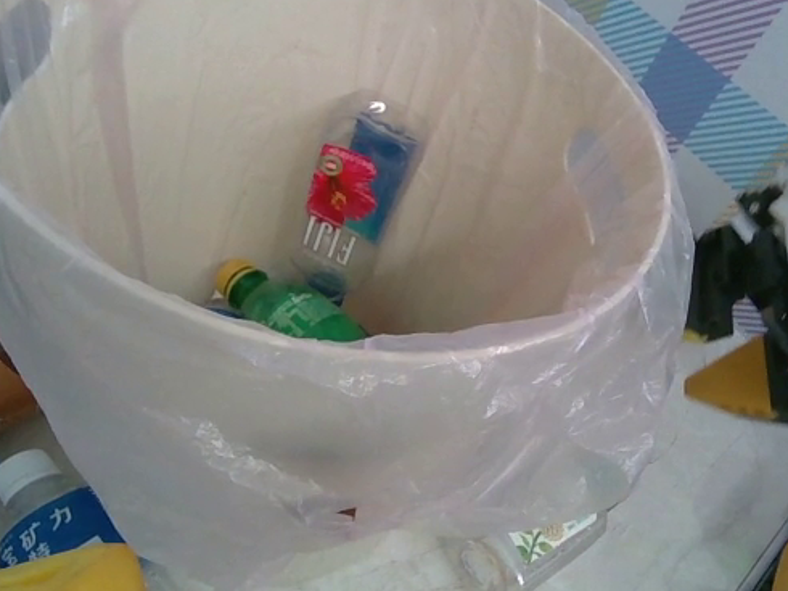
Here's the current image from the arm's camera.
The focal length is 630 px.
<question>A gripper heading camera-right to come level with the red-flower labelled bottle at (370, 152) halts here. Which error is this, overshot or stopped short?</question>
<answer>overshot</answer>
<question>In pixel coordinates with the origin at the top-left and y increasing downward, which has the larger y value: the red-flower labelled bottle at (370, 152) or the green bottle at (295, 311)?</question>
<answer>the green bottle</answer>
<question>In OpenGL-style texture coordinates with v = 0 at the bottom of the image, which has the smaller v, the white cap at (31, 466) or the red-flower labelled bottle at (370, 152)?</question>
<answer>the white cap</answer>
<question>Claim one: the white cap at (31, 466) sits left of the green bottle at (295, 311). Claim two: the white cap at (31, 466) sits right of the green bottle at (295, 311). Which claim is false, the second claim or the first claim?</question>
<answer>the second claim</answer>
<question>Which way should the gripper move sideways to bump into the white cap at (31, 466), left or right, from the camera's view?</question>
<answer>left</answer>
